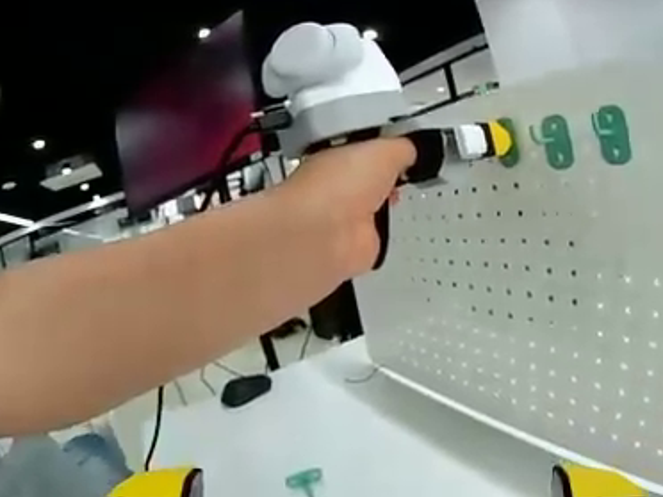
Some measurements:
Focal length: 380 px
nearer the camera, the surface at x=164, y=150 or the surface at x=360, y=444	surface at x=360, y=444
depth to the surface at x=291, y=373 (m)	0.70
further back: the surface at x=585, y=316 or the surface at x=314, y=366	surface at x=314, y=366
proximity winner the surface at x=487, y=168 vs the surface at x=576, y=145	surface at x=576, y=145
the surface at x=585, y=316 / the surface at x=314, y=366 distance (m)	0.54
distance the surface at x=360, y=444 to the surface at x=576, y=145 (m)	0.41
